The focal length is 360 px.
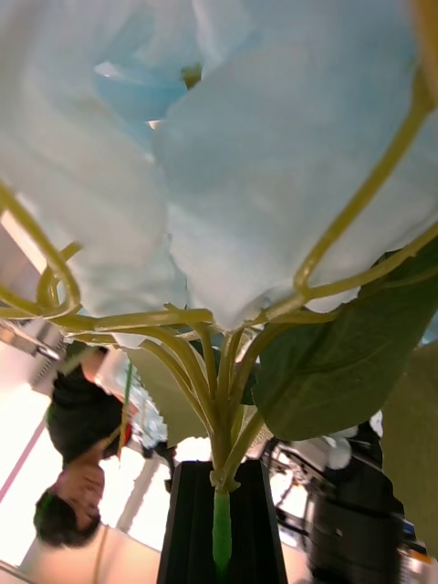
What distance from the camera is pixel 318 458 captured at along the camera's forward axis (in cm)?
33.8

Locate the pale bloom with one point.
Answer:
(237,137)

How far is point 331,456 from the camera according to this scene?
33.6 centimetres

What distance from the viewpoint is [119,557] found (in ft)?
11.238
